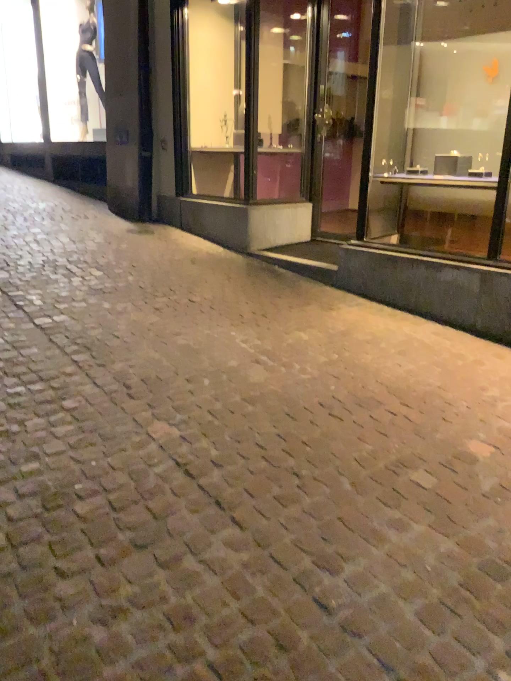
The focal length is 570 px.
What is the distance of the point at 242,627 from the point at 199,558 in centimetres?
28

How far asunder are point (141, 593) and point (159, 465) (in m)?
0.63

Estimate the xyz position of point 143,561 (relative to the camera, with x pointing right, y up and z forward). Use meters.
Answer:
(-0.34, -0.70, 1.73)

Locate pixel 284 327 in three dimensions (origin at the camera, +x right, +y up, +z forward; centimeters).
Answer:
(20, 4, 370)

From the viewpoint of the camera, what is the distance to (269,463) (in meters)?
2.26

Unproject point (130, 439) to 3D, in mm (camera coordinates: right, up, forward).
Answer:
(-515, -440, 2352)

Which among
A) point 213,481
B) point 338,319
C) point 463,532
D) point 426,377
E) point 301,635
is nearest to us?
point 301,635

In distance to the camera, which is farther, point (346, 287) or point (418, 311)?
point (346, 287)

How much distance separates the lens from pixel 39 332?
329cm

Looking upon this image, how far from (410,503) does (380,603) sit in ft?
1.69

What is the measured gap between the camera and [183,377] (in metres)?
2.89

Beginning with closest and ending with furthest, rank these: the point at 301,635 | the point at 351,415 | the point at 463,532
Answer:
1. the point at 301,635
2. the point at 463,532
3. the point at 351,415

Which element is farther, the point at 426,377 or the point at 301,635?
the point at 426,377

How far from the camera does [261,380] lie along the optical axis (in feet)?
9.59

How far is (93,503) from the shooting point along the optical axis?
6.40 ft

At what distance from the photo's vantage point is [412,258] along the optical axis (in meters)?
4.14

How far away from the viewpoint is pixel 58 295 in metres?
3.93

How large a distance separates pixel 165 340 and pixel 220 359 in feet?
1.31

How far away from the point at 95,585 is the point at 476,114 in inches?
167

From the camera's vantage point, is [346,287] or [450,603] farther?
[346,287]

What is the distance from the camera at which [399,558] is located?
1820mm

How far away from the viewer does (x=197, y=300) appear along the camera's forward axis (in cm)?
409

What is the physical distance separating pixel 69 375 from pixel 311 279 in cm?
257
